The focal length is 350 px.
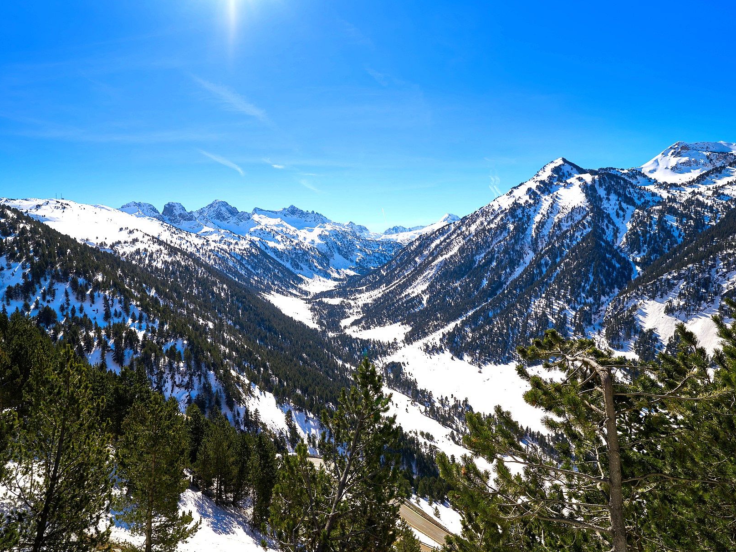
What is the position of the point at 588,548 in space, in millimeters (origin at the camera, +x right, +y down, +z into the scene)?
(5800, 7298, 9667)

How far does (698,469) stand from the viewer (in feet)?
27.6

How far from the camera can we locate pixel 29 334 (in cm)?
4978

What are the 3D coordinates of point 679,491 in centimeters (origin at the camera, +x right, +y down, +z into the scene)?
(727, 511, 872)

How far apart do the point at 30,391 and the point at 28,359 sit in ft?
109

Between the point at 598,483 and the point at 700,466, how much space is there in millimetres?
3549

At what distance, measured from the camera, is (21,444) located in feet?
41.2

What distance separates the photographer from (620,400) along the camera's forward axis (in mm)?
8902

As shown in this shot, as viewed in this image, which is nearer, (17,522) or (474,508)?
(474,508)

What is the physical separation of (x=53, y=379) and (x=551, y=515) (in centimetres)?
1730

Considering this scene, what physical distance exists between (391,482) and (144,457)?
17.7 m

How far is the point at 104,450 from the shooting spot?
14325 millimetres

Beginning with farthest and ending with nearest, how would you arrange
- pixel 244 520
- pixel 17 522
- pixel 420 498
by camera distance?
pixel 420 498
pixel 244 520
pixel 17 522

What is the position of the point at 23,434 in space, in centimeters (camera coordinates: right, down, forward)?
(-1380, 634, 1269)

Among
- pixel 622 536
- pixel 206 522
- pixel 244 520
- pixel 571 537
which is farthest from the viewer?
pixel 244 520

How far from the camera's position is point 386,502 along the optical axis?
12.1 m

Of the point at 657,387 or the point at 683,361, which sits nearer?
the point at 657,387

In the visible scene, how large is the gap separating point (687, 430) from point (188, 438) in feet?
145

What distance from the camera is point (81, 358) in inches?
587

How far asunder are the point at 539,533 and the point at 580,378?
5.98 m

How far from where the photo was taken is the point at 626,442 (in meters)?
6.17

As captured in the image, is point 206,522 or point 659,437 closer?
point 659,437

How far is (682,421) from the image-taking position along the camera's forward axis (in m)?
9.74
